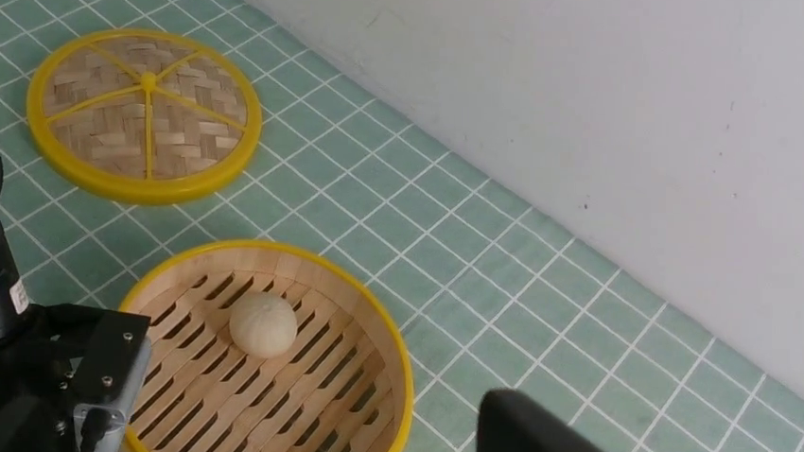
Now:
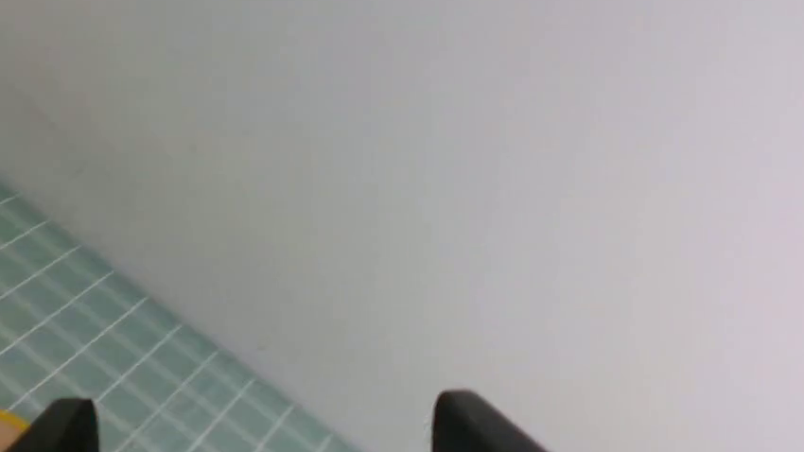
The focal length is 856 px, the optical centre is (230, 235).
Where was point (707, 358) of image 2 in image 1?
out of view
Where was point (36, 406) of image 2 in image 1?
[344, 253]
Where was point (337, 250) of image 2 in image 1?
[691, 88]
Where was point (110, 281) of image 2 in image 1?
[409, 134]
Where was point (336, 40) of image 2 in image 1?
out of view
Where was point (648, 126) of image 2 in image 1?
out of view
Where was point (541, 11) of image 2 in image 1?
out of view
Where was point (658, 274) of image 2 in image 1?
out of view
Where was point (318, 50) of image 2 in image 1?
out of view
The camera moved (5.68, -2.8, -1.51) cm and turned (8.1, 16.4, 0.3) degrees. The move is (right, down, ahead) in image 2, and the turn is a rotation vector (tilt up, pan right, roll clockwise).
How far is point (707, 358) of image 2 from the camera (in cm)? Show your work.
Same point in image 1: out of view, so can't triangulate
Depth by eye ~ 64.3 cm
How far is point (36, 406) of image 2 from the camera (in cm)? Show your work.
Same point in image 1: (344, 253)
Lens distortion: small
Corrected for the turn = (344, 253) rotated by (-8.1, -16.4, -0.3) degrees = (97, 376)
Disparity in x = 97 - 36 = 61 px
Pixels from centre = 97 - 230 = -133 px
Depth = (focal length * move right - pixels from centre * move ahead) / disparity = (856 * 5.68 - (-133) * (-1.51)) / 61 = (4862.08 - 200.83) / 61 = 4661.25 / 61 = 76.4 cm
